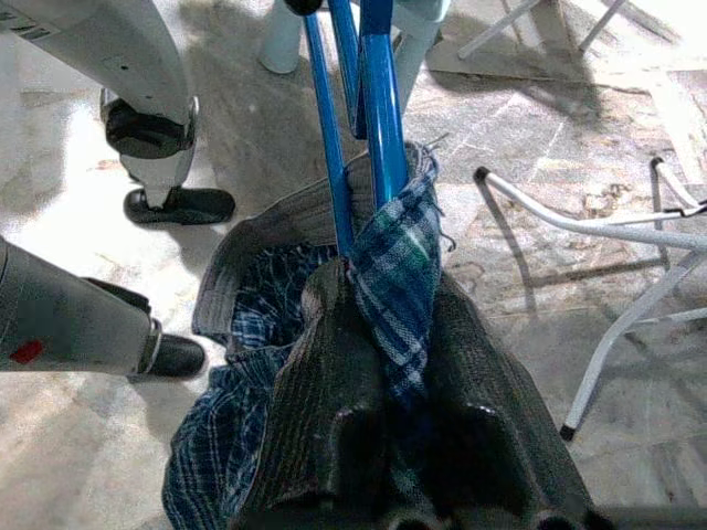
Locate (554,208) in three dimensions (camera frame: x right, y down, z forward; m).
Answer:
(0.467, -0.123, 1.041)

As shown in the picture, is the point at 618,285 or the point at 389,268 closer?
the point at 389,268

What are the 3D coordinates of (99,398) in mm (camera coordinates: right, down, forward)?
(-395, 214, 699)

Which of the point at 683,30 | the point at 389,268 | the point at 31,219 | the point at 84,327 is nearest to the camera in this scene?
the point at 389,268

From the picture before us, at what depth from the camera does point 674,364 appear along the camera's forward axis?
100.2 centimetres

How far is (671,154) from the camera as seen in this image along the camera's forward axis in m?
1.193

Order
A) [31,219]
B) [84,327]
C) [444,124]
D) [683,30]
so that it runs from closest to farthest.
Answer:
[84,327], [31,219], [444,124], [683,30]

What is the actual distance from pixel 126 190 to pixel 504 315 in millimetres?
773

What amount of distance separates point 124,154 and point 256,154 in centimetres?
42.0

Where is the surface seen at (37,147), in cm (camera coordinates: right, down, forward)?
(-56.2, -20.2, 79.7)

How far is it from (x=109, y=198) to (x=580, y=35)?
1257mm

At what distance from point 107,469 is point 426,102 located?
94.0 cm

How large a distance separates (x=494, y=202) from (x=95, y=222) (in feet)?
2.621

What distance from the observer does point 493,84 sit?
1099 mm

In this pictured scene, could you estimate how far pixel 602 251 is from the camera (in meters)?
1.045

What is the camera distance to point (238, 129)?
2.946 feet

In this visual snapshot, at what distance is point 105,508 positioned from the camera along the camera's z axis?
26.05 inches

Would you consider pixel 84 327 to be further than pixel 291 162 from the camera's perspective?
No

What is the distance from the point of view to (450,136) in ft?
3.354

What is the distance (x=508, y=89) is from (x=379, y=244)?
118.8 centimetres

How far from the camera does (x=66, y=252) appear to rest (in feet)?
2.467

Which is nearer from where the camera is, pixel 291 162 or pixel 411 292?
pixel 411 292

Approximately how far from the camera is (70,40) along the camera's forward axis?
319 millimetres
